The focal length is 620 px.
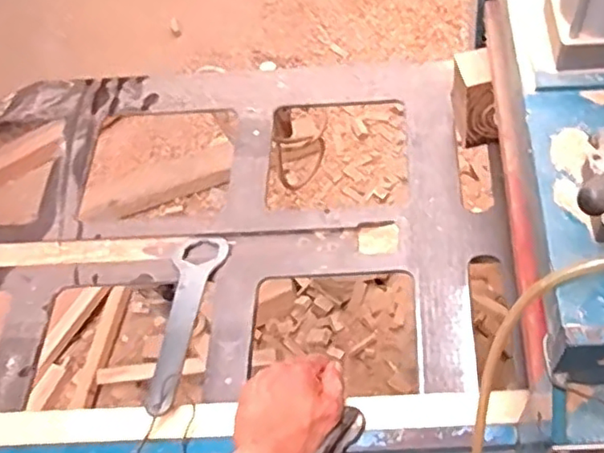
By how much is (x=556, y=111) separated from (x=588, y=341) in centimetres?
18.6

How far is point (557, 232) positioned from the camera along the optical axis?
408 mm

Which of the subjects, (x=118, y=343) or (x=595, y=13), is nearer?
(x=595, y=13)

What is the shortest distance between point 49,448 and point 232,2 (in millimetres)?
2042

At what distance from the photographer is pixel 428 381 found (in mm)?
681

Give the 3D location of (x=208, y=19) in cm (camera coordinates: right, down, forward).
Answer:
(-32.7, -76.4, 242.7)

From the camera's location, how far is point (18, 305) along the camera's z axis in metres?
0.828

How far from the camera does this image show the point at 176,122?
2.115 m

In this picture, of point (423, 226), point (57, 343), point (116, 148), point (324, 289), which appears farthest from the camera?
point (116, 148)

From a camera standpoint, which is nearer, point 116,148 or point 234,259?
point 234,259

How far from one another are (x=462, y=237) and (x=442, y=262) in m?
0.044

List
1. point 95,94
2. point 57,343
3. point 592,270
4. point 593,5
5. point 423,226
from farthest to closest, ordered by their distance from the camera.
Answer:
point 57,343, point 95,94, point 423,226, point 593,5, point 592,270

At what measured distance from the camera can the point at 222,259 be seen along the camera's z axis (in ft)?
2.632

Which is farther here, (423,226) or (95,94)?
(95,94)

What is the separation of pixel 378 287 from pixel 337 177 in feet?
1.563

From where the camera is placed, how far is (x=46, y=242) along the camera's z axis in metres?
0.870

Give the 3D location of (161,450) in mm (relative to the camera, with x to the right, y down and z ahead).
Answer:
(-133, 222, 640)

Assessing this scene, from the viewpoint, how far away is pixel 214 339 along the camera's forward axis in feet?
2.438

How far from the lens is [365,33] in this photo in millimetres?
2196

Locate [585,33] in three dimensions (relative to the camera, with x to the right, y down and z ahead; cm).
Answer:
(21.5, -14.6, 44.7)

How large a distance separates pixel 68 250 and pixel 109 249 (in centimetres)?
5.1

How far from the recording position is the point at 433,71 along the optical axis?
0.930m

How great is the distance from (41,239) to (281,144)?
411 mm
